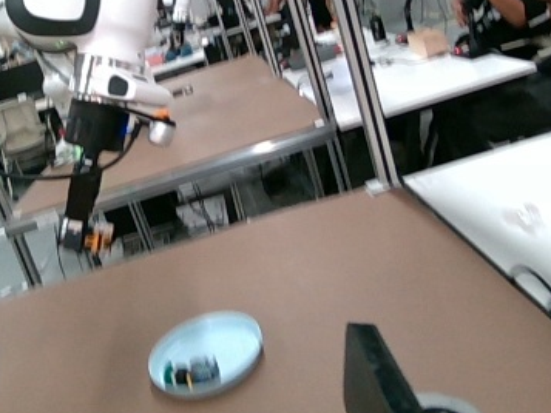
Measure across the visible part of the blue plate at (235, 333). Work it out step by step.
True size ≈ 18.5 cm
Edges: (152, 383), (260, 329)
Size in pixels = √((260 - 152)² + (383 - 329)²) = 121 px
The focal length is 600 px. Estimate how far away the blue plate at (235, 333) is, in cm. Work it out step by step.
Distance = focal length × true size / size in pixels = 600 × 18.5 / 121 = 91.7 cm
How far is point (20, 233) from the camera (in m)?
2.075
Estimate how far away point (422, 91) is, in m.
2.230
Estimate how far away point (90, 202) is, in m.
0.785
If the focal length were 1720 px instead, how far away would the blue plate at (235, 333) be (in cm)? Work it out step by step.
Distance = focal length × true size / size in pixels = 1720 × 18.5 / 121 = 263.0 cm
